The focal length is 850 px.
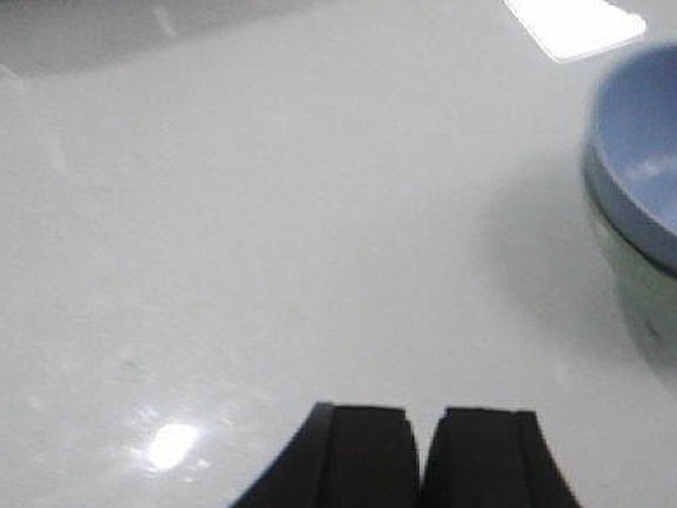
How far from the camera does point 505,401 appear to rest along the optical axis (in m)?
0.361

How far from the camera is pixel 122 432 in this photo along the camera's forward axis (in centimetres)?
36.9

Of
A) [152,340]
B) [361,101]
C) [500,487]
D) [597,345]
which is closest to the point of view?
[500,487]

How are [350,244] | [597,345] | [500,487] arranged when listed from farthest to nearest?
[350,244] > [597,345] > [500,487]

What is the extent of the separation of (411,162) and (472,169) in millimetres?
33

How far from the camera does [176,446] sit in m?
0.363

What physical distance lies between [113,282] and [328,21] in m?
0.228

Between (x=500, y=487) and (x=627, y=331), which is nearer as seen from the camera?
(x=500, y=487)

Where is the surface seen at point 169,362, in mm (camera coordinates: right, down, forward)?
(-75, 49, 390)

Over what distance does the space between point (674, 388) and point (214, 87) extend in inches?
12.19

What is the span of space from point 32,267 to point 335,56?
0.701 ft

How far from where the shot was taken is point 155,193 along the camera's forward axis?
46.0 cm

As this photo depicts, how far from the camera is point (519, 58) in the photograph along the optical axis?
1.676 feet

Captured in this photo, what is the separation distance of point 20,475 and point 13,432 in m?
0.022

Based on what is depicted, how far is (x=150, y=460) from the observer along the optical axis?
360 millimetres

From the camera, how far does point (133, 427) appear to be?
0.370 m

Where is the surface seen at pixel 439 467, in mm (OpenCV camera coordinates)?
(12, 26, 103)

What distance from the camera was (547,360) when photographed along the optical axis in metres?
0.371

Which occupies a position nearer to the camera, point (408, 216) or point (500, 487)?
point (500, 487)

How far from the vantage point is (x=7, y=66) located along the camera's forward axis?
542mm

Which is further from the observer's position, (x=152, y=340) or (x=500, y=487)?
(x=152, y=340)

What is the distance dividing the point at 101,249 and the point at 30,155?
3.42 inches

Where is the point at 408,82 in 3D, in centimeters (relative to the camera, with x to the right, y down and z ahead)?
(4.1, -10.1, 50.4)
